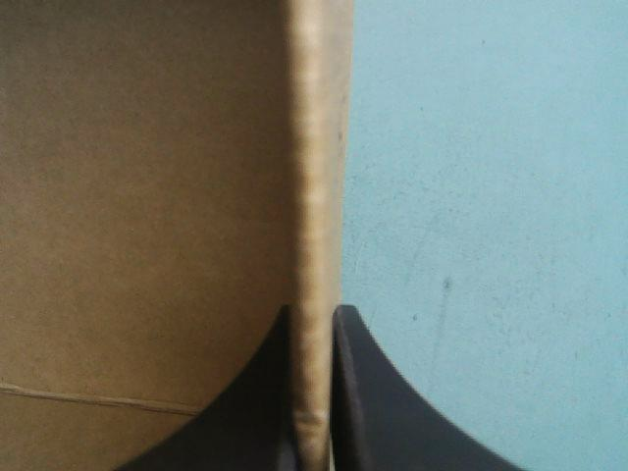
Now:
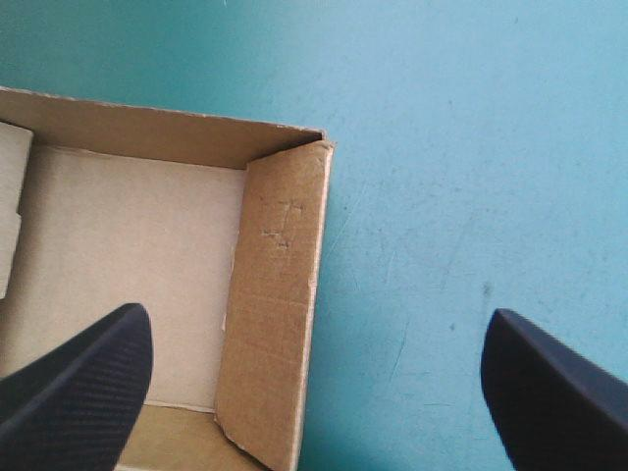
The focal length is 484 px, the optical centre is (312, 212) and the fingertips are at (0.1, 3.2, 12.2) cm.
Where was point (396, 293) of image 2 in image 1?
[364, 283]
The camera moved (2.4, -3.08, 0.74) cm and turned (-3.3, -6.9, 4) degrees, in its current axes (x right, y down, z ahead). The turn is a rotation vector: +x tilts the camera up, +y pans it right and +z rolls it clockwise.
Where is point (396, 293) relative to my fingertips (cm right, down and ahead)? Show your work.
Match in image 1: (364, 283)
Lens distortion: small
Corrected for the turn = (364, 283) rotated by (3.3, 6.9, -4) degrees = (427, 250)
Shift in y = 250 - 293 = -43 px
Pixels from centre = 250 - 212 = 38 px
Depth = (focal length * move down - pixels from centre * move ahead) / shift = (484 * (-3.08) - 38 * 0.74) / (-43) = (-1490.72 - 28.12) / (-43) = -1518.84 / (-43) = 35.3 cm
Right of the camera = (x - centre x) * depth / focal length = (396 - 312) * 35.3 / 484 = 6.1 cm
Down from the camera = (y - centre y) * depth / focal length = (293 - 212) * 35.3 / 484 = 5.9 cm
Offset = (right, down, depth) - fingertips = (6.1, 5.9, 35.3) - (0.1, 3.2, 12.2) = (6.0, 2.7, 23.1) cm
Between the fingers? no
